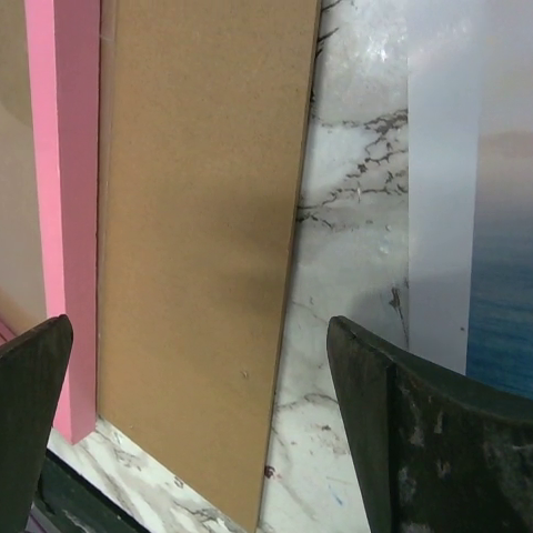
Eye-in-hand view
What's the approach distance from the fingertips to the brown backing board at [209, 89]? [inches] 2.6
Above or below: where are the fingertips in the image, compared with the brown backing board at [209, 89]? below
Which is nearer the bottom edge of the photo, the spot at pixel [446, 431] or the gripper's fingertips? the spot at pixel [446, 431]
